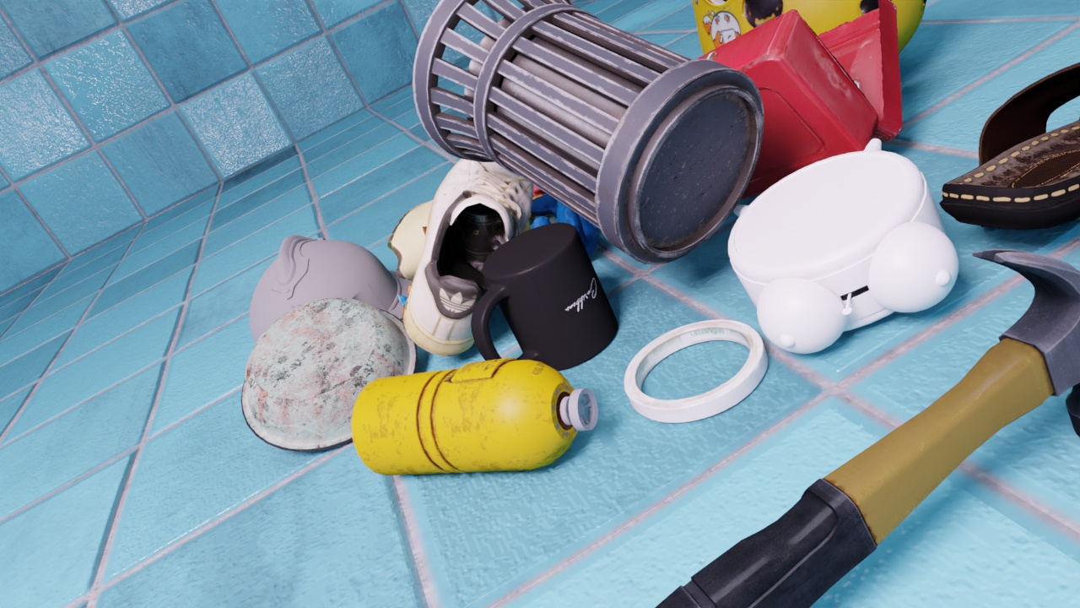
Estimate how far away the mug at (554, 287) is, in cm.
58.8
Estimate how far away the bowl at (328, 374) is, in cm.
66.3
